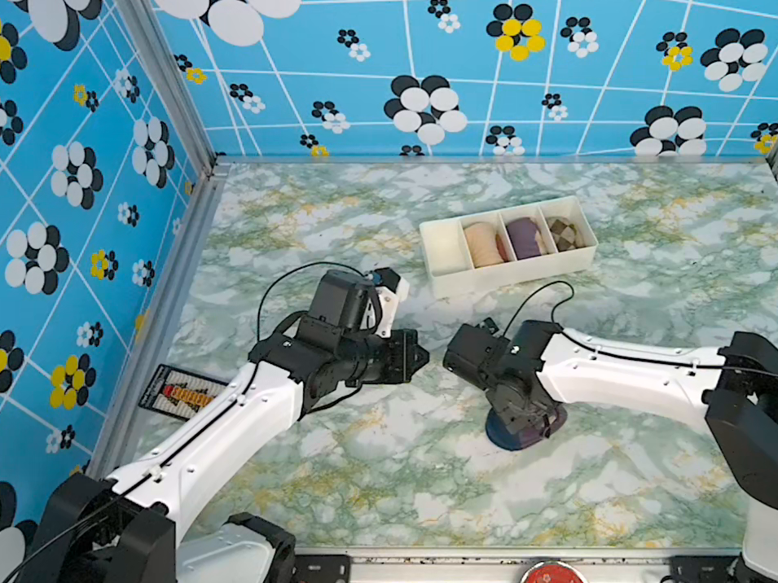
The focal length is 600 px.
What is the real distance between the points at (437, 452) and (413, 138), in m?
0.629
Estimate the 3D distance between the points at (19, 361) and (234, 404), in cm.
41.4
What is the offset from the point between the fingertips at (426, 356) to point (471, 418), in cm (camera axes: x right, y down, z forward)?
6.4, 10.5, 5.3
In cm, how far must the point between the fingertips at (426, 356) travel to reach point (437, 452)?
14.6
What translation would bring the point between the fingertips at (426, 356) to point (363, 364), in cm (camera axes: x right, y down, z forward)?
-6.8, -2.1, -12.8
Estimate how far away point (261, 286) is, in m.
1.041
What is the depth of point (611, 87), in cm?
113.8
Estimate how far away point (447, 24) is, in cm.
104.0
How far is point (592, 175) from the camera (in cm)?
119.9
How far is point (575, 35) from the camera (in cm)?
105.7
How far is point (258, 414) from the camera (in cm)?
53.7
